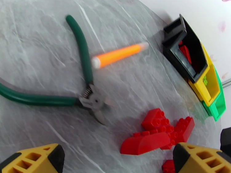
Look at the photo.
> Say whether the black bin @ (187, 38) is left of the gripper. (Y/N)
N
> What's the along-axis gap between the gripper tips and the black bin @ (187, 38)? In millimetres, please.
Around 340 millimetres
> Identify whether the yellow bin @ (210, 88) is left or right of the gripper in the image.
Right
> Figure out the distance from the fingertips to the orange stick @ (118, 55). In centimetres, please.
Around 12.8 centimetres
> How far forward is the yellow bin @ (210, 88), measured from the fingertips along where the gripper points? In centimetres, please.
Around 25.3 centimetres
